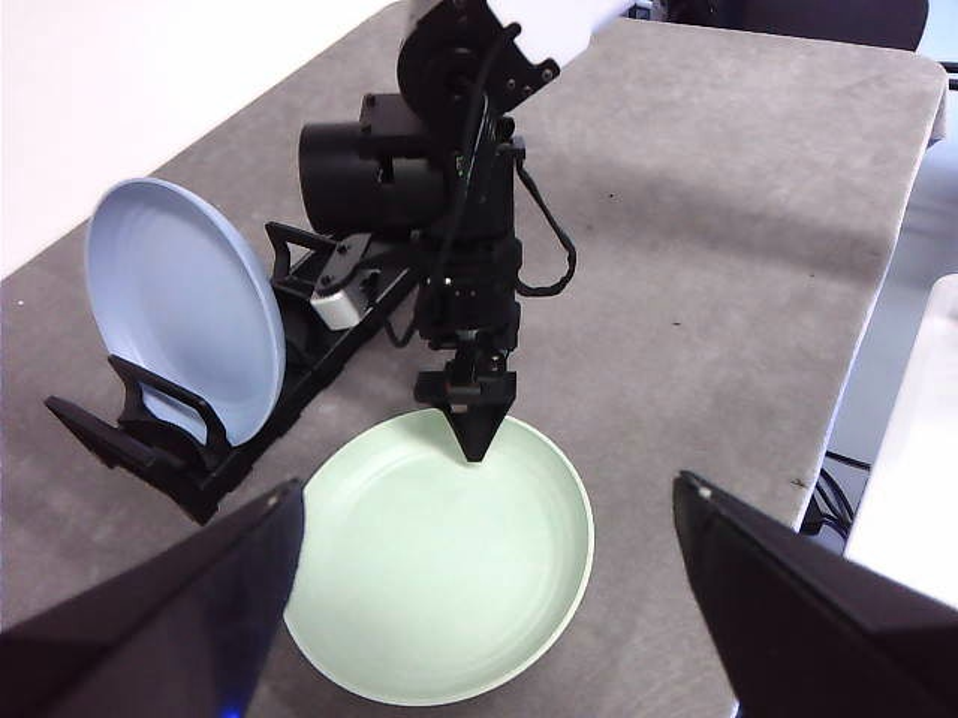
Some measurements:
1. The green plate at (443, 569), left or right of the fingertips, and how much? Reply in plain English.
Around 3.0 cm to the left.
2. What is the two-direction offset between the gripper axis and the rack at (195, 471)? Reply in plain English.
Move the gripper 21.2 cm to the left and 17.5 cm down.
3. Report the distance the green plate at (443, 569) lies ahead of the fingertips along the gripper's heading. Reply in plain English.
Approximately 24.8 cm.
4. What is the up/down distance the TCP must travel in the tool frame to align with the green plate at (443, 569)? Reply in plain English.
Roughly 20.8 cm down.
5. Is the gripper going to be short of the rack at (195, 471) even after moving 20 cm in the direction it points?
Yes.
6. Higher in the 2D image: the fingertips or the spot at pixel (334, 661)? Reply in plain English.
In the 2D image, the fingertips appear higher than the spot at pixel (334, 661).
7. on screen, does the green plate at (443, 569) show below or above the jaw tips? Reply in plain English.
The green plate at (443, 569) appears below the jaw tips in the frame.
